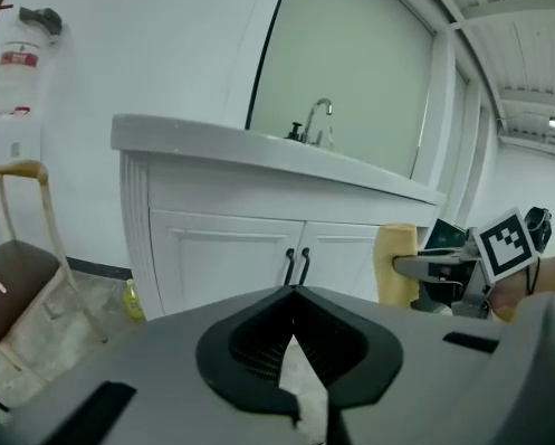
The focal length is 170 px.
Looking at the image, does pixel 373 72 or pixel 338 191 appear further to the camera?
pixel 373 72

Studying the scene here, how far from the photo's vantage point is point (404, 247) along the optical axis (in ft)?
0.691

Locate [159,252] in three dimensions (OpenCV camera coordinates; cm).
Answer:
(-21.4, 5.8, 27.7)

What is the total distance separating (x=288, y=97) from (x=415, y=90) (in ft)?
4.194

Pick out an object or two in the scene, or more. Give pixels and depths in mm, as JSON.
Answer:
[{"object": "curved chrome faucet", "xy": [309, 120], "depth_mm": 646}]

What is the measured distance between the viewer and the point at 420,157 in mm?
1214

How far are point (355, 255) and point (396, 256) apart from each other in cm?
23.1

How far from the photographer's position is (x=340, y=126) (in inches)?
35.38

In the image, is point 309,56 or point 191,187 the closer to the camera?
point 191,187

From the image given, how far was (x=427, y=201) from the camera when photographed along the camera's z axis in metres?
0.462

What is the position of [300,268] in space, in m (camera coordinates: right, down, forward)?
(0.054, 0.110, 0.392)

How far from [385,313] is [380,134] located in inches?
53.22

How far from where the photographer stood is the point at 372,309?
0.077 metres

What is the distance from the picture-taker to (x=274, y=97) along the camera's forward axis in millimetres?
742

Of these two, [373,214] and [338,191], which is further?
[373,214]

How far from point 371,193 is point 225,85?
2.275 ft

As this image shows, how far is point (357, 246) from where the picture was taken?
43.4 centimetres

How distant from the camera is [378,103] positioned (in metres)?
0.899
